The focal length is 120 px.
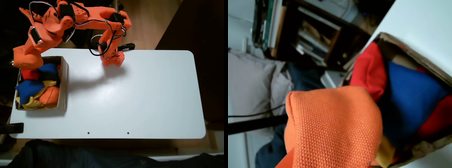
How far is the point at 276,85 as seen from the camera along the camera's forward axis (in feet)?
2.137

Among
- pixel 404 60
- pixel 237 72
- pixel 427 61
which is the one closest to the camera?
pixel 427 61

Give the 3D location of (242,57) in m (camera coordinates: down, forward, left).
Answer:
(-0.153, 0.656, 0.525)

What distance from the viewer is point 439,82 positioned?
12.8cm

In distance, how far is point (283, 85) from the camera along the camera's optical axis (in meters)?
0.629

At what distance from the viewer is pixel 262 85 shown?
65.4 centimetres

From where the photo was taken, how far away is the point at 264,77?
0.654 meters

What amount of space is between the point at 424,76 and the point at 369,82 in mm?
60

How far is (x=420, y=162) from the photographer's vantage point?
18.4cm

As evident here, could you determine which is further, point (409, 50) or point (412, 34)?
point (412, 34)

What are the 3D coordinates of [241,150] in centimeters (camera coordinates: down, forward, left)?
(39.9, 73.1, 59.7)

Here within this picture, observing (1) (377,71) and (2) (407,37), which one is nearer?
(1) (377,71)

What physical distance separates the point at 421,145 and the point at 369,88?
0.076m

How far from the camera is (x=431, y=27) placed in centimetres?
17.7

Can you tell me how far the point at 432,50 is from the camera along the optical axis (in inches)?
6.97

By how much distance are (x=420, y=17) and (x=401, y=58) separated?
0.077 meters

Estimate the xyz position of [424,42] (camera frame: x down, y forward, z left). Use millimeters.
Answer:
(-66, 184, -129)

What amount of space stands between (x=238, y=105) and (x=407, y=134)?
0.819m

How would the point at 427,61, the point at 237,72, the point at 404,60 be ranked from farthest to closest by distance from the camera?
1. the point at 237,72
2. the point at 404,60
3. the point at 427,61

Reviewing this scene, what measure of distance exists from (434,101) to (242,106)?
2.709ft

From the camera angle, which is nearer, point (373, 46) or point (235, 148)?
point (373, 46)

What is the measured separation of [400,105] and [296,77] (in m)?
0.520

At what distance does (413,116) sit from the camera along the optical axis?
0.131 meters
